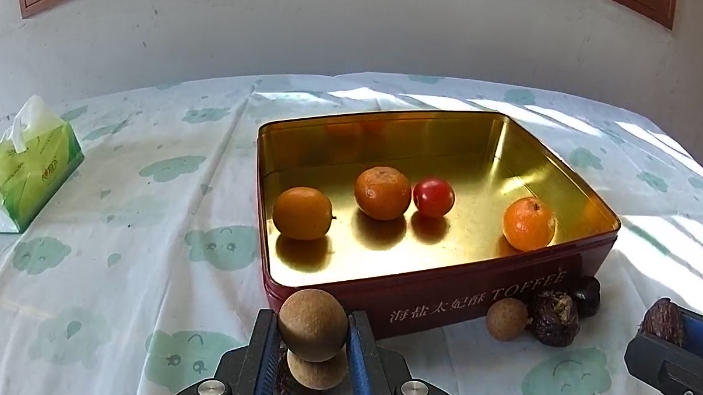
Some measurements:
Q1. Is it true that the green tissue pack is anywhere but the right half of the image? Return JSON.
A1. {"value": "yes"}

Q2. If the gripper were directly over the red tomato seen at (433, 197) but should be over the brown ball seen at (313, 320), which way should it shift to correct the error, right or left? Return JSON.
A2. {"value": "left"}

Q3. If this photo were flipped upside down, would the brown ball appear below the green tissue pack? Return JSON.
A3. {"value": "no"}

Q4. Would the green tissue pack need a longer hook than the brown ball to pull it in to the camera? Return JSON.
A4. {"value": "yes"}

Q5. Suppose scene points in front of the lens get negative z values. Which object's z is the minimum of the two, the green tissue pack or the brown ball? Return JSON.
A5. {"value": "the green tissue pack"}

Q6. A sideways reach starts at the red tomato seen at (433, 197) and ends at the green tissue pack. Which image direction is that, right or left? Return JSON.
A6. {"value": "left"}

